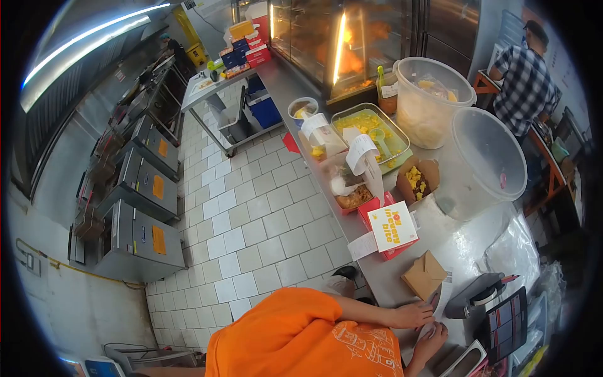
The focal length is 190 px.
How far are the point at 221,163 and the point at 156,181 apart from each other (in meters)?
0.727

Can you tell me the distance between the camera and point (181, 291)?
1.295 meters

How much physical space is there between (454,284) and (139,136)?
87.44 inches

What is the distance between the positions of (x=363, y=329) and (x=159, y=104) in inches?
154.49

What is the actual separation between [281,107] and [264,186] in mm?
893

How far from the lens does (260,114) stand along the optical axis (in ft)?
5.503

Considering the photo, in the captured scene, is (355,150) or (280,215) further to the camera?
(280,215)

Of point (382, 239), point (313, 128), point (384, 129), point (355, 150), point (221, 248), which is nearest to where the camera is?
point (382, 239)

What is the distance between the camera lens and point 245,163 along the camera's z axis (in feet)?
5.970

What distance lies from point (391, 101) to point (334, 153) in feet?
1.192

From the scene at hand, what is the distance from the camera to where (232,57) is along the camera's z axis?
44.53 inches

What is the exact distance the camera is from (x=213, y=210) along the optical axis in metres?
1.653

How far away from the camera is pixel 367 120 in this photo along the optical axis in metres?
0.722

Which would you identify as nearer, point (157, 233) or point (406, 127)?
point (406, 127)

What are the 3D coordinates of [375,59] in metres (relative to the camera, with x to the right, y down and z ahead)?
(0.298, -0.530, 0.621)

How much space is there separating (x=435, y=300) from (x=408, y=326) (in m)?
0.121

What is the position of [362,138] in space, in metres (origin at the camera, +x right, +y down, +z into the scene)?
(0.156, -0.134, 0.485)

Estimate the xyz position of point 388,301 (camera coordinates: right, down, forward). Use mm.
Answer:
(238, 315, 433)

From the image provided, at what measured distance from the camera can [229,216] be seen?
5.228 ft

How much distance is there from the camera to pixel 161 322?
44.71 inches

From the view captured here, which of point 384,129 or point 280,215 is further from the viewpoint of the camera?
point 280,215

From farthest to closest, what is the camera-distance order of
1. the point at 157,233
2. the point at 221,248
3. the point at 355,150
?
the point at 221,248 > the point at 157,233 > the point at 355,150

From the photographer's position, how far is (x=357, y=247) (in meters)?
0.512
